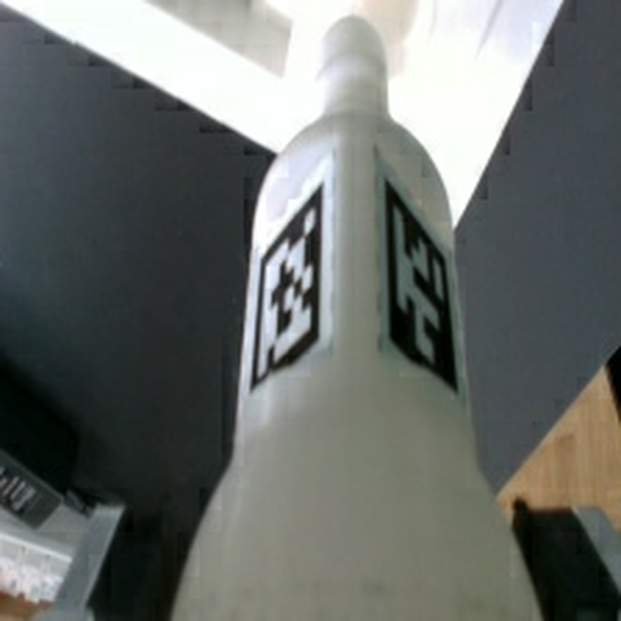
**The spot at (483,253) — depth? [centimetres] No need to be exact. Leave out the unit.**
26

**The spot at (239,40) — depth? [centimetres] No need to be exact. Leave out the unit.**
18

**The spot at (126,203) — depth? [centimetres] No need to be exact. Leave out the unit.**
25

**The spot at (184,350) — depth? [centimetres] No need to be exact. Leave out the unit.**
31

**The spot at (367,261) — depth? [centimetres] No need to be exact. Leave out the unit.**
8

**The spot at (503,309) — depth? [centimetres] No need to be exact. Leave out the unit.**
27

